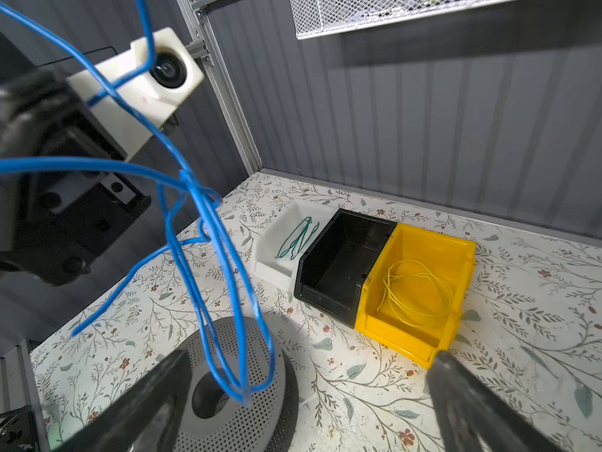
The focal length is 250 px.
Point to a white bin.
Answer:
[271, 266]

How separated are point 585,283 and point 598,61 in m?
0.29

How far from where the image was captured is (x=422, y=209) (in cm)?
55.8

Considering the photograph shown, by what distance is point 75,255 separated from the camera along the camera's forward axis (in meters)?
0.13

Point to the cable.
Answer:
(216, 242)

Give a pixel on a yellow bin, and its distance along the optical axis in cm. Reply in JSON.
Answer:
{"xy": [392, 336], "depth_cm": 34.9}

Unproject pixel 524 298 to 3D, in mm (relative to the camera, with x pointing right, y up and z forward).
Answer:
(339, -102, 371)

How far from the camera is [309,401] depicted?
359 millimetres

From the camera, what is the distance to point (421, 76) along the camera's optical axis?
0.45 m

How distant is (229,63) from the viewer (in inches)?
29.21

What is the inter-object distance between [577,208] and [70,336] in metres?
1.02

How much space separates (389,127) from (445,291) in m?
0.34

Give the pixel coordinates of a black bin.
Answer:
(325, 289)

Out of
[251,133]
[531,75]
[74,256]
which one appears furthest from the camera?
[251,133]

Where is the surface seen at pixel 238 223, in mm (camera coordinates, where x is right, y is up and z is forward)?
(-172, 9, 713)

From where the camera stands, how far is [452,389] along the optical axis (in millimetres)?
78

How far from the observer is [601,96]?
32.3 cm

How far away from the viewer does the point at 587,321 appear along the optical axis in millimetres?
328

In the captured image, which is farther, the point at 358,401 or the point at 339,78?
the point at 339,78

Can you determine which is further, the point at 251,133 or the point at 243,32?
the point at 251,133

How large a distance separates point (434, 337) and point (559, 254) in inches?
10.19
